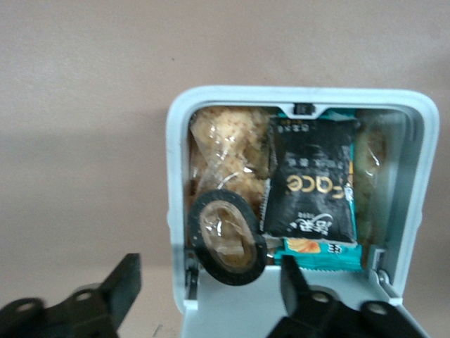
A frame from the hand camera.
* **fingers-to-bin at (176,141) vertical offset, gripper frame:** 80 millimetres up
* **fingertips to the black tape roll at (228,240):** 11 millimetres right, then 20 millimetres up, then 5 millimetres forward
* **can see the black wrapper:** yes
